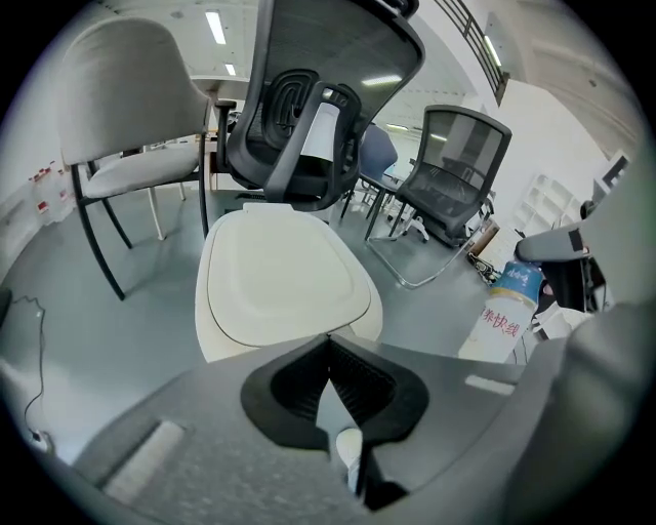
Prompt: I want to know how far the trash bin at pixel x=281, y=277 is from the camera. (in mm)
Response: 167 mm

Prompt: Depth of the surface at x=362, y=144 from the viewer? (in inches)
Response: 39.1 in

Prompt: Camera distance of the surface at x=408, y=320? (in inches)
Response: 27.8 in

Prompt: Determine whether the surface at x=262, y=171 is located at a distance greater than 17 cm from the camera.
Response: Yep

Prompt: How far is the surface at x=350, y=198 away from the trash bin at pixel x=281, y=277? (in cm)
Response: 124.5 cm

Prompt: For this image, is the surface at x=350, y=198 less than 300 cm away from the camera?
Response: Yep

